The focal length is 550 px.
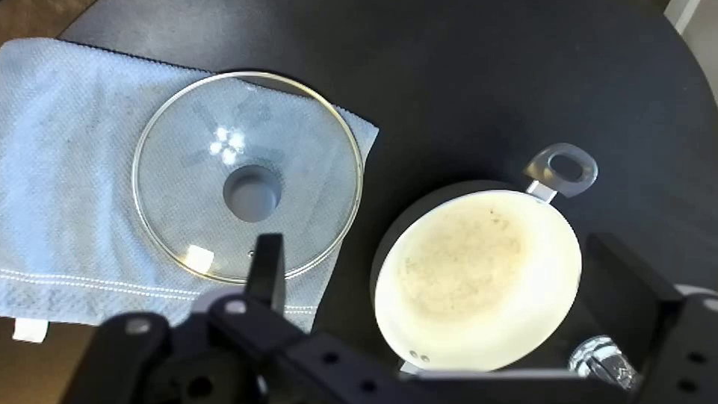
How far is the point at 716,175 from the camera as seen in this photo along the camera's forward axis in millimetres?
763

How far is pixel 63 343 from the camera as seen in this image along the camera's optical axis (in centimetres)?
67.6

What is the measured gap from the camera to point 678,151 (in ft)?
2.421

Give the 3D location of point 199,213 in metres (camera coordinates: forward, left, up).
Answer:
(0.641, 0.189, -0.013)

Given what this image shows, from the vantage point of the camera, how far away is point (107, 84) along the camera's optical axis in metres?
0.570

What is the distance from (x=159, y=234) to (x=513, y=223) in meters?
0.445

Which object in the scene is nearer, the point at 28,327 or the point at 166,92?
the point at 166,92

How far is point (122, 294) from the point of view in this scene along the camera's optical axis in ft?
2.165

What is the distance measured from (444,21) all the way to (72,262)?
0.514m

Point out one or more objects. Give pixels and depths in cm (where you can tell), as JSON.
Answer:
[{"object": "blue-grey towel", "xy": [54, 181], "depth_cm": 59.6}, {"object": "small loop handle", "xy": [564, 169], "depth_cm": 68.6}, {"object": "round dark table", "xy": [487, 45], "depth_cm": 63.7}, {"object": "frying pan", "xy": [478, 280], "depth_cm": 75.8}, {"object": "glass lid", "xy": [248, 172]}]

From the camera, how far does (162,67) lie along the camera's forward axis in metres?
0.575

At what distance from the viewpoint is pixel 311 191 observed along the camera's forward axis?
657 mm

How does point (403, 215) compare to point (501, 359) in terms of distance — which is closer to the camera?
point (403, 215)

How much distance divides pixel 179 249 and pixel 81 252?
0.113 metres

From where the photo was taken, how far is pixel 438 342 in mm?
752

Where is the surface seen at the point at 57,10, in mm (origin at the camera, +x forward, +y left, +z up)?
(1371, 771, 492)

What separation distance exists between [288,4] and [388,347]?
469mm
